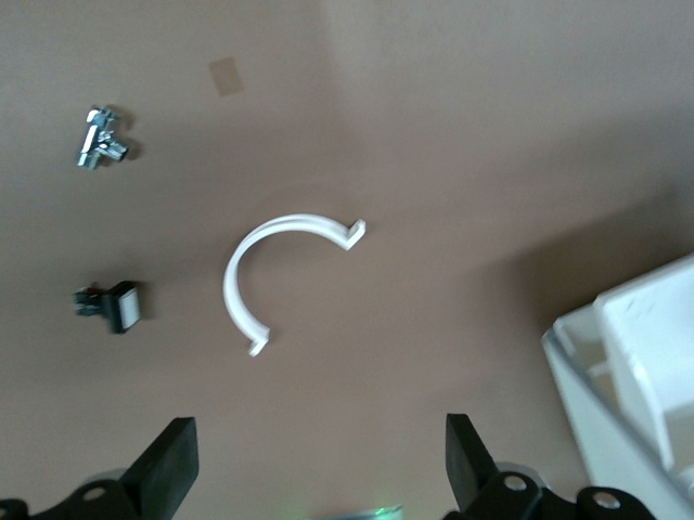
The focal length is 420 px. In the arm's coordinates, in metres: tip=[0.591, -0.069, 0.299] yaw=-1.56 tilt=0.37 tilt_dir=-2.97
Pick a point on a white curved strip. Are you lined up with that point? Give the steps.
White curved strip: at (317, 224)
Spot straight below the gripper: (321, 197)
Gap right in the image ≈ -0.005 m
Gap up in the image ≈ -0.026 m
Image right, in the arm's axes = (cos(yaw), sin(yaw)) = (cos(-1.56), sin(-1.56)) = (0.011, -1.000)
Image up, in the arm's axes = (-sin(yaw), cos(yaw)) = (1.000, 0.011)
Move = gap right * image right + gap up * image up = -0.005 * (0.011, -1.000) + (-0.026) * (1.000, 0.011) = (-0.026, 0.005) m
Goal = tip + move = (0.591, -0.069) + (-0.026, 0.005) = (0.565, -0.064) m
Distance to move = sqrt((-0.026)^2 + 0.005^2) = 0.026 m
Lined up (within 0.02 m)? 0.026 >= 0.02, so no
